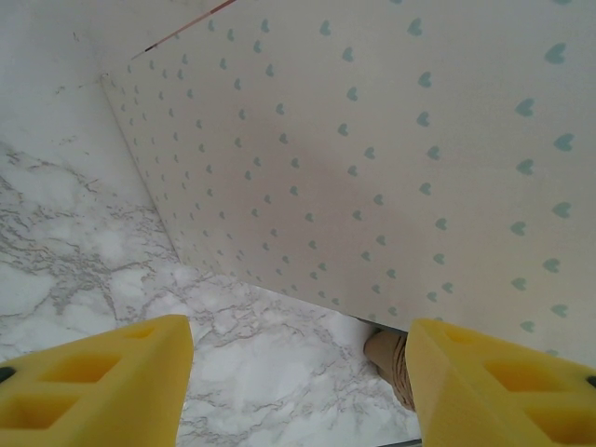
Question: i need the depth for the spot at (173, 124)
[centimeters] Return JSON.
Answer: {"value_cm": 16.3}

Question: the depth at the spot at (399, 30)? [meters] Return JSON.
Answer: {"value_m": 0.090}

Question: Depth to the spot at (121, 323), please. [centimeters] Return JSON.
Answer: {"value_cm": 19.7}

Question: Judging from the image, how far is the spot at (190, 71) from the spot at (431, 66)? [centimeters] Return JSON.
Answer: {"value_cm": 9.6}

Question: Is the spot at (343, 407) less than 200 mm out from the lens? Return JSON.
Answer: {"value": false}

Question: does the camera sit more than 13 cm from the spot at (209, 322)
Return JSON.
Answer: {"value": true}

